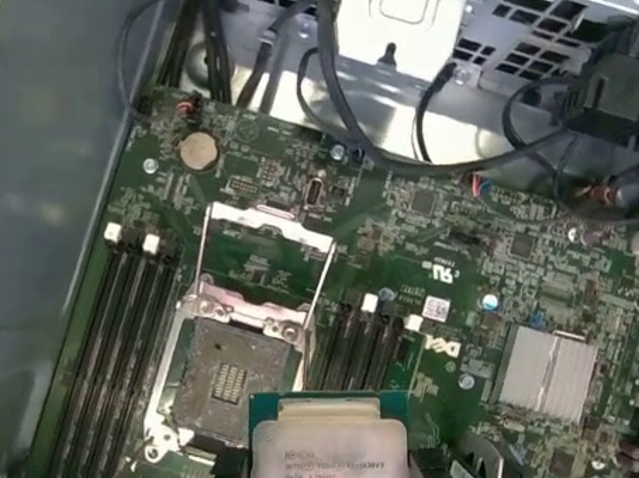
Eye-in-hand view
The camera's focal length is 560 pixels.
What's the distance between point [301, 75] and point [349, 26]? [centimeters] 9.2 centimeters
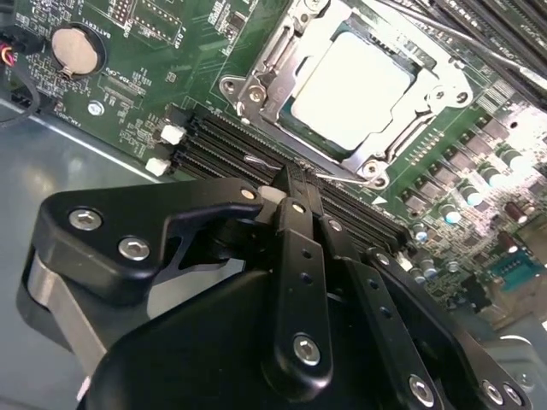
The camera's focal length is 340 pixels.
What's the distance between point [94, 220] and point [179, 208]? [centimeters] 2.2 centimeters
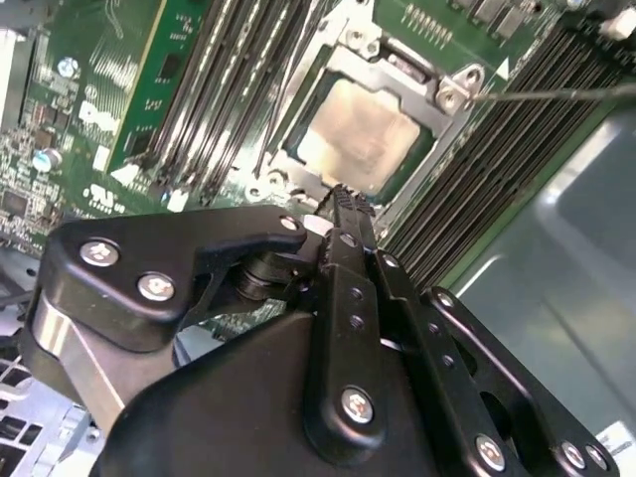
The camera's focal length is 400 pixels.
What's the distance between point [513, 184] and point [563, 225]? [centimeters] 2.9 centimeters
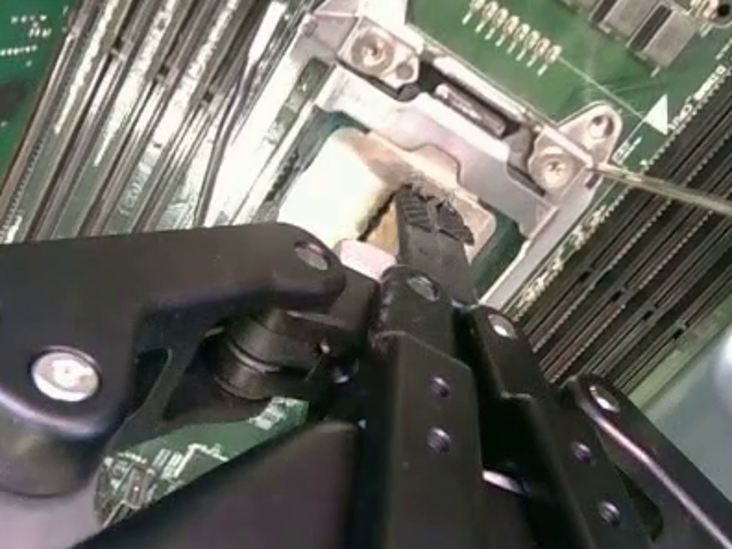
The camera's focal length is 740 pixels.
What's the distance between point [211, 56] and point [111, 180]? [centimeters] 3.7 centimeters
